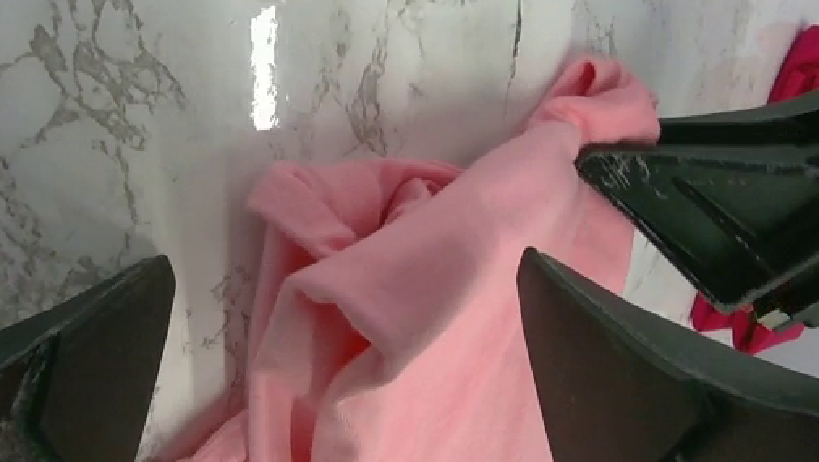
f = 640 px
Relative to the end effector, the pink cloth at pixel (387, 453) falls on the right.
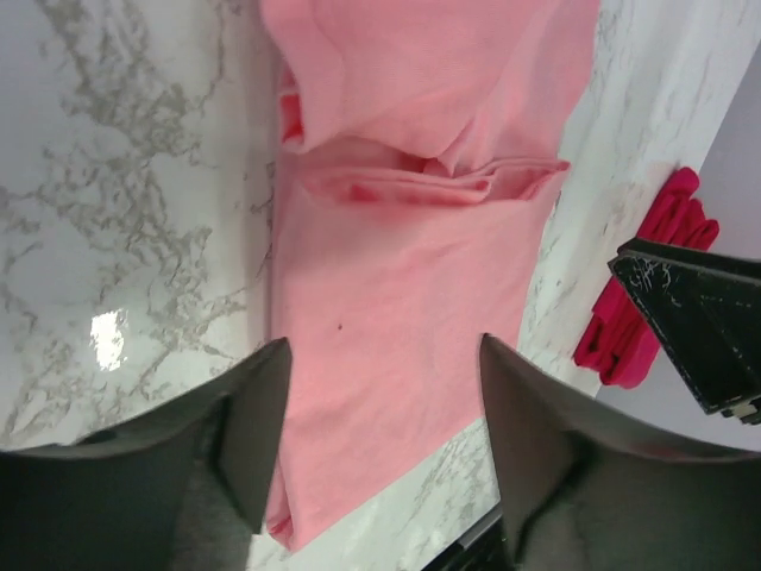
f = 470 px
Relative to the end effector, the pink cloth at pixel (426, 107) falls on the right.
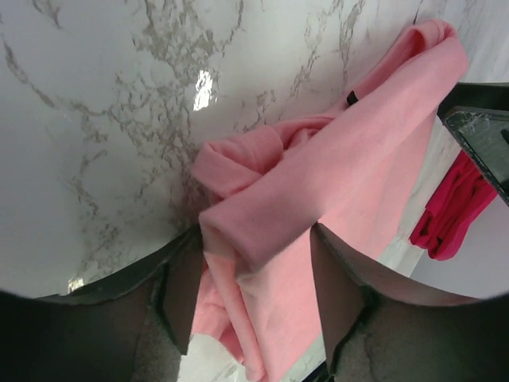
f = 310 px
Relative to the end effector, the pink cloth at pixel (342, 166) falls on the right.
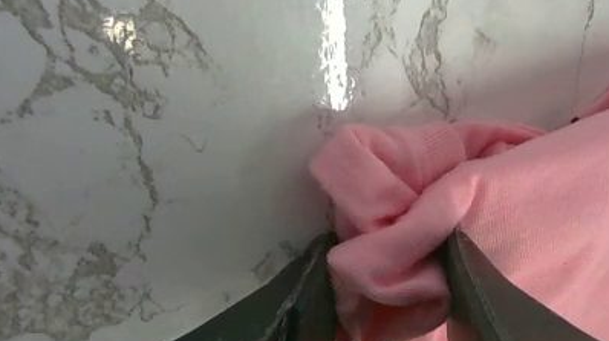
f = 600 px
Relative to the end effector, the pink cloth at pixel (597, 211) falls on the right.
